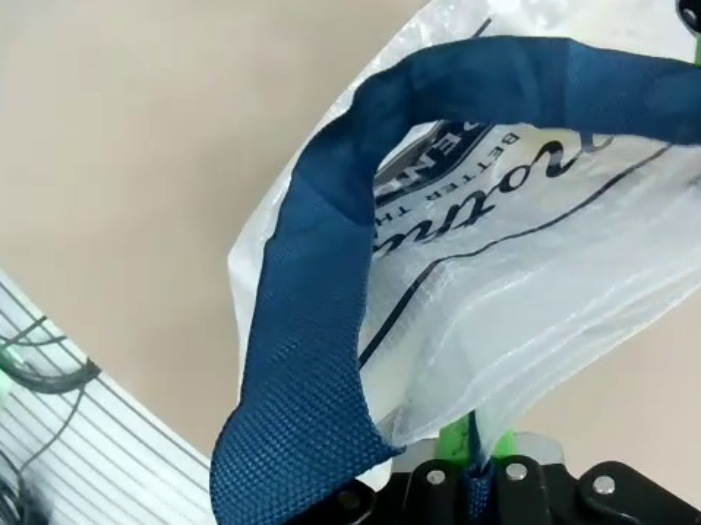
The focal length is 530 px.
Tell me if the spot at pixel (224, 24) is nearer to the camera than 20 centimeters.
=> no
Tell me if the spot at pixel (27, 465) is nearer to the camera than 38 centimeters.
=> no
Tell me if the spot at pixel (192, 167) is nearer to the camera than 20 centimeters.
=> no
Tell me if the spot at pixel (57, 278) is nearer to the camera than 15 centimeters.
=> no
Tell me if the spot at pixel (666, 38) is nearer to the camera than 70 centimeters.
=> yes
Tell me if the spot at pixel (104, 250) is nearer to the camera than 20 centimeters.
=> no
